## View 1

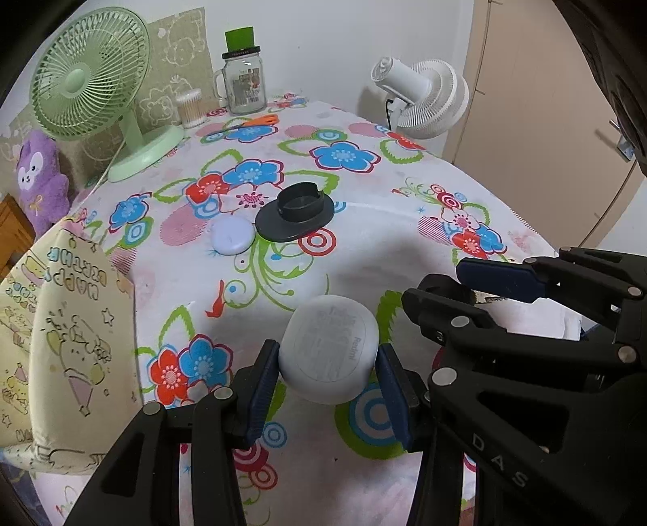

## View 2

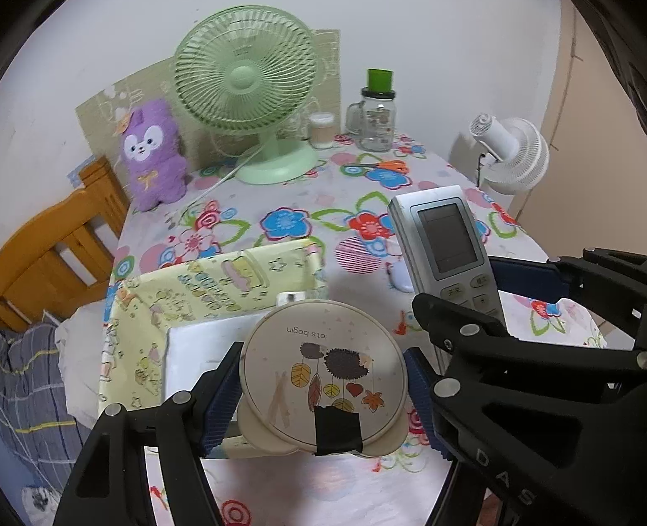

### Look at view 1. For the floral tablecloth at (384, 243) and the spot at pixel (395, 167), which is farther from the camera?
spot at pixel (395, 167)

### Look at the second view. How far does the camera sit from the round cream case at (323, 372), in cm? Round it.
10

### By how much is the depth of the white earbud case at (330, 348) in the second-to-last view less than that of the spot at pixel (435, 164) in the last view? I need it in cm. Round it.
38

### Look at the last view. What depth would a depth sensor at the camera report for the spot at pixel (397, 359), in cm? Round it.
11

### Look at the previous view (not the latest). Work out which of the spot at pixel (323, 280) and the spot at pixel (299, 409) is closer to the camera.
spot at pixel (299, 409)

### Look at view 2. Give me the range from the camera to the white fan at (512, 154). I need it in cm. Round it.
59

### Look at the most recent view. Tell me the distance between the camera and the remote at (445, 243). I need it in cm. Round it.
12

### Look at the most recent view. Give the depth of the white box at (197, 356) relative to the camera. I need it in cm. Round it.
24

